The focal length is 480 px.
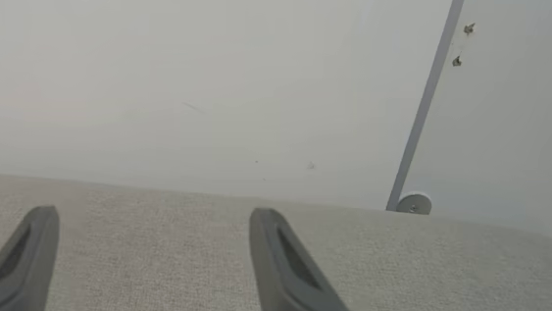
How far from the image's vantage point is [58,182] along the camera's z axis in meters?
0.39

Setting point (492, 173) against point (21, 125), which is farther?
point (492, 173)

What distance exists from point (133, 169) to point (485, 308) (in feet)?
1.20

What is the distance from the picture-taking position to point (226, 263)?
1.094ft

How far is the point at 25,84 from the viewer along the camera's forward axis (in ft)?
1.60

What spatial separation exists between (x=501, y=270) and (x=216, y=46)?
0.31 metres

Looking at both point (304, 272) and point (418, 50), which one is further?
point (418, 50)

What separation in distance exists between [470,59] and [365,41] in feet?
0.53

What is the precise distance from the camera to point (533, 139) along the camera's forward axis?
68.2cm

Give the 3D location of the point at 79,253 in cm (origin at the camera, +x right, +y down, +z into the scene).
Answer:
(-12.9, 6.7, 30.7)

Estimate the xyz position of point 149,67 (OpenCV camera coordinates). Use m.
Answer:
(-0.132, -0.094, 0.502)

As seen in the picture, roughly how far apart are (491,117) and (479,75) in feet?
0.20

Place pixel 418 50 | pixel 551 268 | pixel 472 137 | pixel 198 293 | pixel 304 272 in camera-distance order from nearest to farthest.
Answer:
1. pixel 304 272
2. pixel 198 293
3. pixel 551 268
4. pixel 418 50
5. pixel 472 137

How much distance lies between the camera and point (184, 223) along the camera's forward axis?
367 millimetres

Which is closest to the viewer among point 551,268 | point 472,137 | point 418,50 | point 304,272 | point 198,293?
point 304,272

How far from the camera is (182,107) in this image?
0.53m

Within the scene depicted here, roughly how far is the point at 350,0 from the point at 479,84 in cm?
22.0

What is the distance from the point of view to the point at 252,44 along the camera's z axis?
1.667ft

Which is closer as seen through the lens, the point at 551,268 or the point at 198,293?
the point at 198,293

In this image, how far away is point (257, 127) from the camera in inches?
21.85

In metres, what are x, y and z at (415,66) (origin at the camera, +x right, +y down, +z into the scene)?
(0.138, -0.092, 0.546)

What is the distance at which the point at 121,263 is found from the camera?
30.7 cm

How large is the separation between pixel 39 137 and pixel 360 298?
1.269ft
